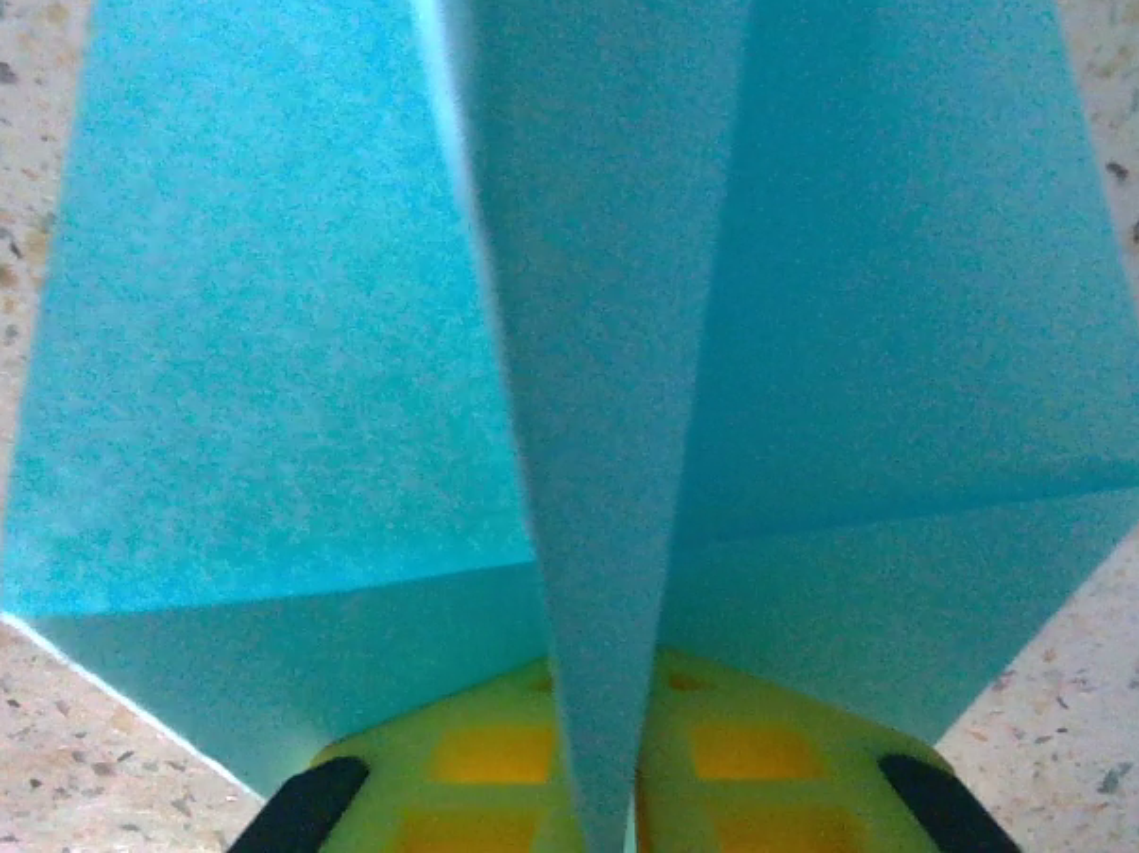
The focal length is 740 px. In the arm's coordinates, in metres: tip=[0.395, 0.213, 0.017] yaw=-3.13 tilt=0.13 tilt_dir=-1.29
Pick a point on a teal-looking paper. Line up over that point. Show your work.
Teal-looking paper: pixel (790, 234)
Going straight down, the gripper lands at: (619, 652)
Gap right in the image: about 0.017 m
Gap up in the image: about 0.056 m
Image right, in the arm's axes = (cos(yaw), sin(yaw)) = (cos(-3.13), sin(-3.13)) = (-1.000, -0.012)
Image up, in the arm's axes = (-sin(yaw), cos(yaw)) = (0.012, -1.000)
Move = gap right * image right + gap up * image up = 0.017 * (-1.000, -0.012) + 0.056 * (0.012, -1.000) = (-0.016, -0.056) m
Goal = tip + move = (0.395, 0.213) + (-0.016, -0.056) = (0.379, 0.157) m
Distance to move = sqrt((-0.016)^2 + (-0.056)^2) = 0.058 m
Already lined up (within 0.02 m)? 0.058 >= 0.02, so no
